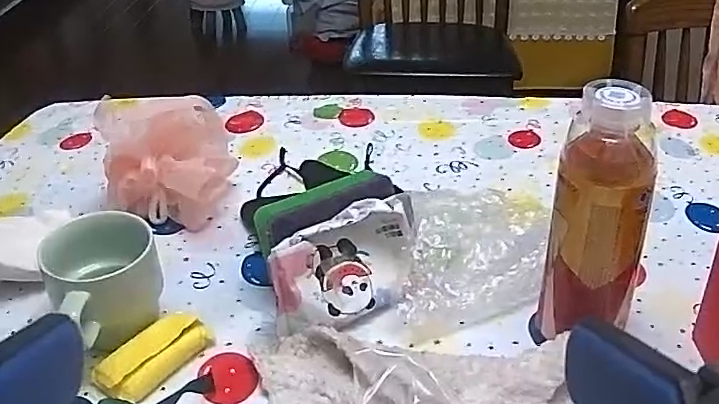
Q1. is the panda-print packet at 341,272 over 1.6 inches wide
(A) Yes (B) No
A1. A

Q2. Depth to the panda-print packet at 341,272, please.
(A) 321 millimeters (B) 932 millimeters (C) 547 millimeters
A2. C

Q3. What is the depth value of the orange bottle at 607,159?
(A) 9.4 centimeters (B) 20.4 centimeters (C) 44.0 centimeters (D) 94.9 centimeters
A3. C

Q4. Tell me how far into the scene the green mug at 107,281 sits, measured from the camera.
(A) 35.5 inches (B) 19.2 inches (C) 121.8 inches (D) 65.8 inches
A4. B

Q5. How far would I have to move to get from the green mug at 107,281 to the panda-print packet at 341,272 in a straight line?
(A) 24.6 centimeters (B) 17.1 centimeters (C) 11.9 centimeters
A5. B

